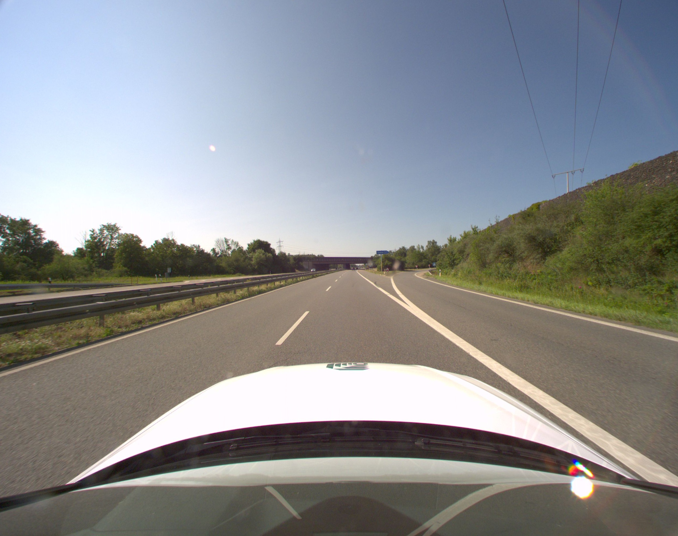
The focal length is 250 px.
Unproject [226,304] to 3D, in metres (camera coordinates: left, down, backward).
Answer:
(5.10, 1.62, -11.02)

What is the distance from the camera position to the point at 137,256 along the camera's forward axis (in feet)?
236

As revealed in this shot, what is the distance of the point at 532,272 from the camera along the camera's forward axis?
16445 millimetres

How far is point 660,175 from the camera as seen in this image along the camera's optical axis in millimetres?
13469

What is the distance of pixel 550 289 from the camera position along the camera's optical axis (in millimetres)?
13886

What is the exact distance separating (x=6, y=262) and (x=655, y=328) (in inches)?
3665

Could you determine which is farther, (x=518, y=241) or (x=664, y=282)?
(x=518, y=241)

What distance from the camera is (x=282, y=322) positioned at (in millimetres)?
7101

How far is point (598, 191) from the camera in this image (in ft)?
45.8

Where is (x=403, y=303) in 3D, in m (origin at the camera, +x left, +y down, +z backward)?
(-2.48, 1.52, -10.53)

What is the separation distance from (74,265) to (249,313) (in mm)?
72349

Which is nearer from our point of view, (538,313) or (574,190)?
(538,313)

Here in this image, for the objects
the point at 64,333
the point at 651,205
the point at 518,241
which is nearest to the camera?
the point at 64,333

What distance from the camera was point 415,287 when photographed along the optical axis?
60.4 ft

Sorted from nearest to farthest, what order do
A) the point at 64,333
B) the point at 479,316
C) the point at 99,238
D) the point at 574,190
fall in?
the point at 64,333, the point at 479,316, the point at 574,190, the point at 99,238

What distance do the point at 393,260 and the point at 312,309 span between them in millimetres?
68443

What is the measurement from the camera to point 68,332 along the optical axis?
646 cm

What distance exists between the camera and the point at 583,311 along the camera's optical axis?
26.9 ft

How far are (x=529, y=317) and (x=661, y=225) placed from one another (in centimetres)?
720

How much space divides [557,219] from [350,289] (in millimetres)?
15585

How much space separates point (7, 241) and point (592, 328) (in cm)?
9643

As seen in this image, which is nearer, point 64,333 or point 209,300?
point 64,333

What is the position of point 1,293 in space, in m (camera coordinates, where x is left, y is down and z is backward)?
(27.85, 2.14, -20.64)
